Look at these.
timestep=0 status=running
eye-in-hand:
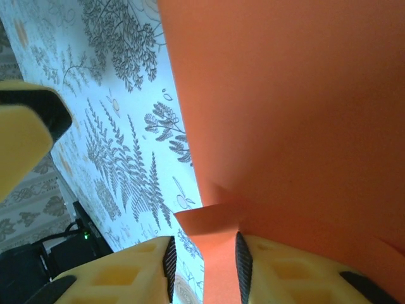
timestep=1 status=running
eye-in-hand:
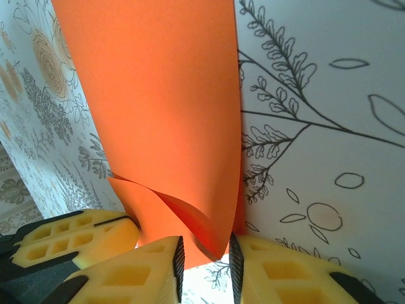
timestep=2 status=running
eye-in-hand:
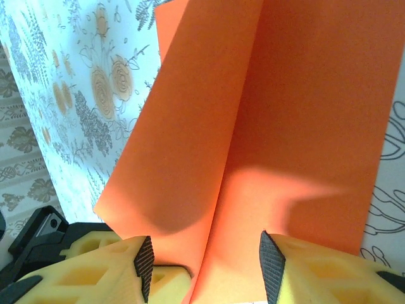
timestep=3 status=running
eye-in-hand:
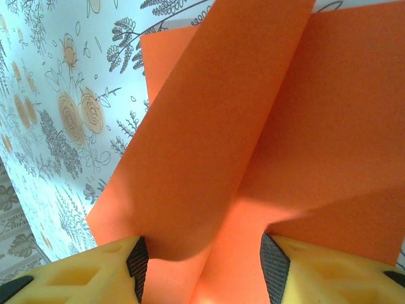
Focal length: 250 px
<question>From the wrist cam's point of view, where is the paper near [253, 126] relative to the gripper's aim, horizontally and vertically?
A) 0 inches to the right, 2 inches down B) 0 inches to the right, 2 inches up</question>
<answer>B</answer>
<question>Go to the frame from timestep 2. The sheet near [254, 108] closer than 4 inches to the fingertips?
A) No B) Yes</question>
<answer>B</answer>
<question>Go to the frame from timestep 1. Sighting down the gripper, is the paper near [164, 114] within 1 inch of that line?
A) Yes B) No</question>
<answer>B</answer>
